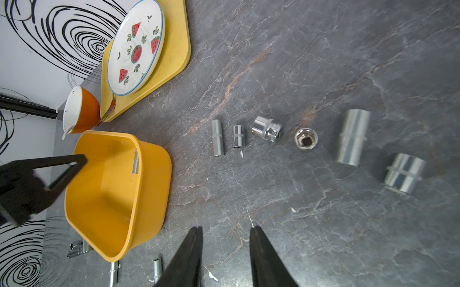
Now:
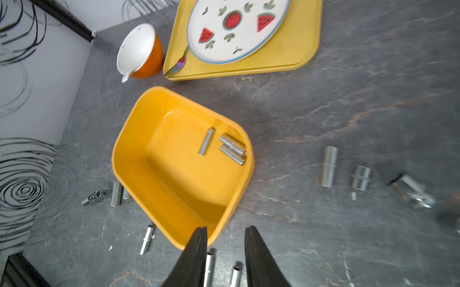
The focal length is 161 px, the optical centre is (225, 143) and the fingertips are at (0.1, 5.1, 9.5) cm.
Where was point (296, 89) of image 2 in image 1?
[187, 86]
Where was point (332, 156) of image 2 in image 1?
[216, 127]
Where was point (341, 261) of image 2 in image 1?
[246, 216]
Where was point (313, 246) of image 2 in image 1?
[225, 214]
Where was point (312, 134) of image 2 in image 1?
[204, 116]
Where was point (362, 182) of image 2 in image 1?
[238, 139]
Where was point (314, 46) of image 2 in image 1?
[189, 47]
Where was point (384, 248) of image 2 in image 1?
[271, 188]
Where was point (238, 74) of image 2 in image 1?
[148, 93]
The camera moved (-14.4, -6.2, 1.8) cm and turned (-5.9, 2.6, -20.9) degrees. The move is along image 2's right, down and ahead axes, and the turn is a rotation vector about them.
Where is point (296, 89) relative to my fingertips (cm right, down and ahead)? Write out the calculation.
Same point in image 1: (187, 86)
Lens distortion: small
Corrected for the turn = (187, 86) rotated by (5.9, -2.6, 20.9) degrees = (205, 54)
Disparity in x = 205 - 296 = -91 px
Pixels from centre = 205 - 225 = -20 px
Depth = (focal length * move right - pixels from centre * move ahead) / disparity = (161 * (-14.4) - (-20) * 1.8) / (-91) = (-2318.4 - (-36)) / (-91) = -2282.4 / (-91) = 25.1 cm
Right of the camera: about 11.1 cm
Down from the camera: about -7.9 cm
Offset = (right, down, depth) - fingertips = (11.1, -7.9, 25.1) - (0.1, 5.1, 9.5) = (11.0, -13.0, 15.6) cm
Is that point where the fingertips would close? no
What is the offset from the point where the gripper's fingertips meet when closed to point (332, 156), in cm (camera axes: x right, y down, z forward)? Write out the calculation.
Same point in image 1: (216, 127)
Lens distortion: small
Corrected for the turn = (216, 127) rotated by (5.9, -2.6, 20.9) degrees = (218, 107)
Disparity in x = 218 - 332 = -114 px
Pixels from centre = 218 - 225 = -7 px
Depth = (focal length * move right - pixels from centre * move ahead) / disparity = (161 * (-14.4) - (-7) * 1.8) / (-114) = (-2318.4 - (-12.6)) / (-114) = -2305.8 / (-114) = 20.2 cm
Right of the camera = (x - centre x) * depth / focal length = (332 - 225) * 20.2 / 161 = 13.4 cm
Down from the camera = (y - centre y) * depth / focal length = (156 - 143) * 20.2 / 161 = 1.6 cm
Offset = (right, down, depth) - fingertips = (13.4, 1.6, 20.2) - (0.1, 5.1, 9.5) = (13.3, -3.5, 10.7) cm
Is that point where the fingertips would close? no
